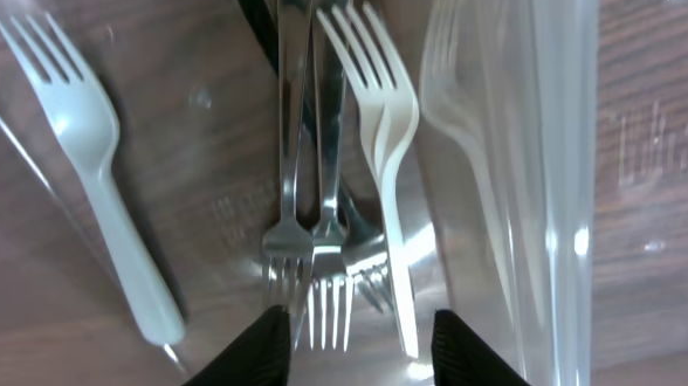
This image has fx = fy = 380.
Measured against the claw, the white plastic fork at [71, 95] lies left.
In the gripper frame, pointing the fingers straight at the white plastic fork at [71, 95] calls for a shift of 10.7 centimeters left and 4.2 centimeters up.
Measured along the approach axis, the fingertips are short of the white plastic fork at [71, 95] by 6.9 centimeters.
